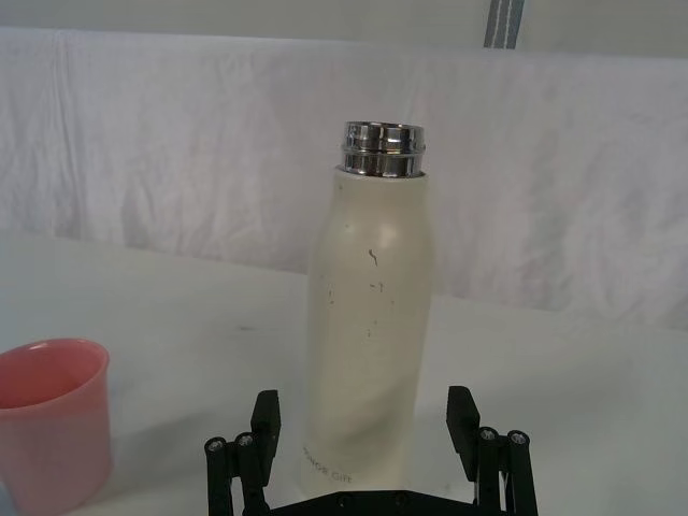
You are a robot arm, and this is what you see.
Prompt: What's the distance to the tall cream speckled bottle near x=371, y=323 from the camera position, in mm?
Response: About 201mm

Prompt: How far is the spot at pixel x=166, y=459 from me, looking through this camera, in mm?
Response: About 289mm

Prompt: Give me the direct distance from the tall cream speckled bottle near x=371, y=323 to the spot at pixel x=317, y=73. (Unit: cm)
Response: About 46.7cm

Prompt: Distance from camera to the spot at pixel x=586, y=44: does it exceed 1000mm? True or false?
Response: False

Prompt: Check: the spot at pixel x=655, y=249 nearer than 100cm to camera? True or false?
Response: True

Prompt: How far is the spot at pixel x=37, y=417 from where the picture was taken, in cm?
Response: About 21.2cm

